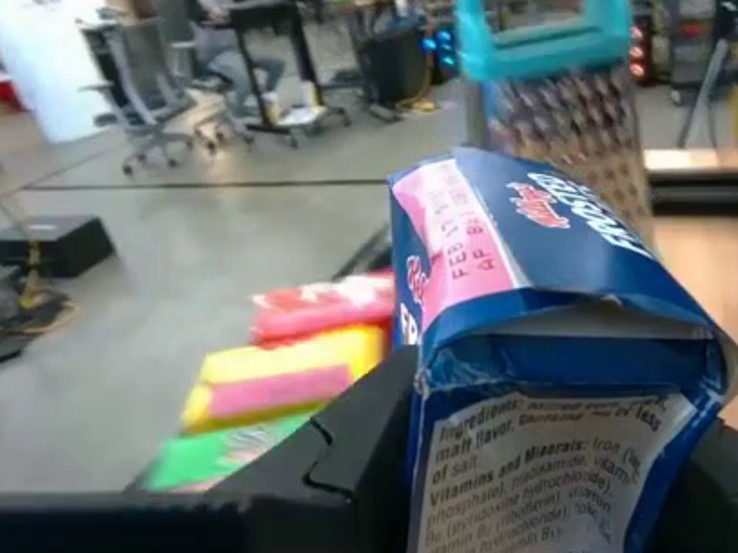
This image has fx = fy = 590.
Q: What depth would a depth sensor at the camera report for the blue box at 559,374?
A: 2.6 inches
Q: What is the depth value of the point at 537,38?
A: 14.7 inches
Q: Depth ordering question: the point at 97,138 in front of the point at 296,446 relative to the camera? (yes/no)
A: no
